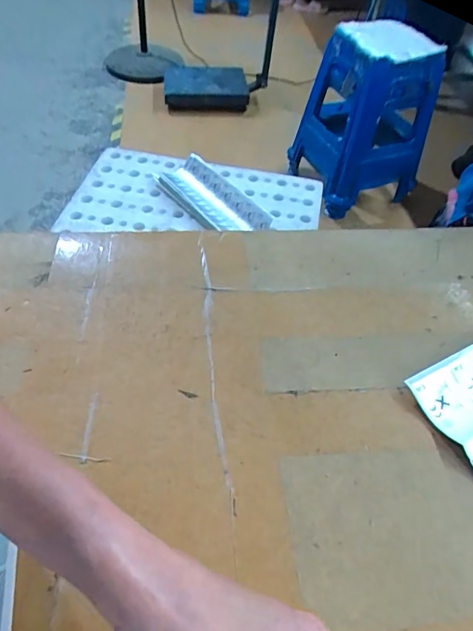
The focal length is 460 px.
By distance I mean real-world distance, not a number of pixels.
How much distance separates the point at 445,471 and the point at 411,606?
0.097m

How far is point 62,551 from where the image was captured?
0.205 m

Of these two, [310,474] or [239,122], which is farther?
[239,122]

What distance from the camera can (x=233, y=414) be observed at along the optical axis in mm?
352

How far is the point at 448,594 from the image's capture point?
287 mm

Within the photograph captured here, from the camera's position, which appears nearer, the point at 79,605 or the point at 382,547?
the point at 79,605

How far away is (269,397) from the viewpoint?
1.190ft

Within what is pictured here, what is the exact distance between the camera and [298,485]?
1.056 ft

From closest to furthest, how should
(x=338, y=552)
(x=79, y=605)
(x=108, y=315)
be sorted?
(x=79, y=605) < (x=338, y=552) < (x=108, y=315)

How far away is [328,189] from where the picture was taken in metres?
1.743

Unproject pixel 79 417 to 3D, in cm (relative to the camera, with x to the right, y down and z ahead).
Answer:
(-11.7, 7.6, 34.4)

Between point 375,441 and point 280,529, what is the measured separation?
10.1 centimetres

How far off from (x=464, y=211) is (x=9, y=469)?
826mm

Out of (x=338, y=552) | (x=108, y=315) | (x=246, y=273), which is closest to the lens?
(x=338, y=552)

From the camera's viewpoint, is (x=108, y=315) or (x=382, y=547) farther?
(x=108, y=315)

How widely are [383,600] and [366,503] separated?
0.057 m

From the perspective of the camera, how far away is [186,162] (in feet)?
3.837

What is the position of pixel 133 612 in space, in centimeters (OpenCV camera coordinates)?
(-4.0, 11.5, 17.9)

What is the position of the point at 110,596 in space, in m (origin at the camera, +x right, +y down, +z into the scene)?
(-0.051, 0.113, 0.186)

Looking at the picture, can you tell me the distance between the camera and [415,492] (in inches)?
12.83

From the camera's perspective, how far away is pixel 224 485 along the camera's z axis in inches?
12.53

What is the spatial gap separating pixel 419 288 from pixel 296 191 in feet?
2.346

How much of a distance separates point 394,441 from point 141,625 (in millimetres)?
236
